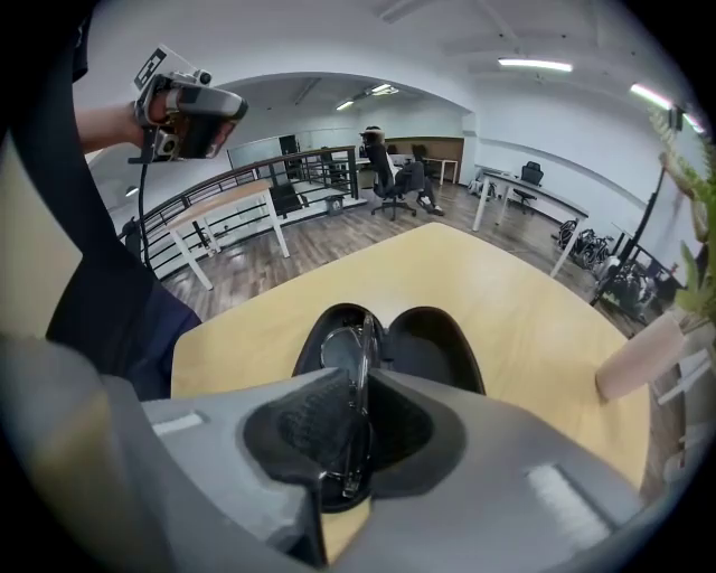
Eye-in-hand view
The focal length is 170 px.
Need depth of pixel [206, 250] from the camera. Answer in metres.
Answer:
1.938 m from the camera.
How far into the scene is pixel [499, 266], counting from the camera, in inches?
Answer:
It's 10.4 in away.
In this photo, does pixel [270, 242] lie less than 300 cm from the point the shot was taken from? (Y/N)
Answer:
Y
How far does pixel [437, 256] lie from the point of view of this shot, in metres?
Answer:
Looks like 0.301 m.
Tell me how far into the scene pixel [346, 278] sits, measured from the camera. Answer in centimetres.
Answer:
Close to 27.4 cm.
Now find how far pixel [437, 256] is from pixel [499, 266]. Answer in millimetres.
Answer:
My estimate is 123 mm.
